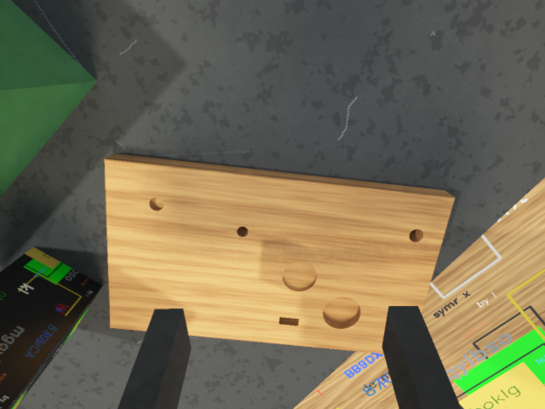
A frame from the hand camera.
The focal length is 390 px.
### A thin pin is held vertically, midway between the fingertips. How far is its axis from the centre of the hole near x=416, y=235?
approx. 2.7 inches

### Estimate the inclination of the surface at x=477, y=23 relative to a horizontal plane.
approx. 0°

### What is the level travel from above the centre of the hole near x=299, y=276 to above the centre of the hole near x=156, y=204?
approx. 3.3 inches

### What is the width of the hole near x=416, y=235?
approx. 0.3 inches

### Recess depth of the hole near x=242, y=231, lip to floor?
approx. 0.5 inches

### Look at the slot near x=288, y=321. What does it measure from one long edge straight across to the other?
approx. 0.2 inches

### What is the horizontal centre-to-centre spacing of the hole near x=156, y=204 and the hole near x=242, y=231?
approx. 1.8 inches

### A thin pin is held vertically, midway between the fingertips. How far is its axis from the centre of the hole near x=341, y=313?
approx. 2.0 inches

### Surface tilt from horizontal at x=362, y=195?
approx. 0°

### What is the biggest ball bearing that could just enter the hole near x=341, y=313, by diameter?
approx. 0.8 inches

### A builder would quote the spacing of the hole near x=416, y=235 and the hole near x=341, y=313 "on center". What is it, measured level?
approx. 2.3 inches

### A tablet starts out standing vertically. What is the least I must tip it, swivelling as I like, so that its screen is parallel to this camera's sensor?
approx. 70°

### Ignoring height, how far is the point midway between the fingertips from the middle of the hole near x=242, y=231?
approx. 0.9 inches

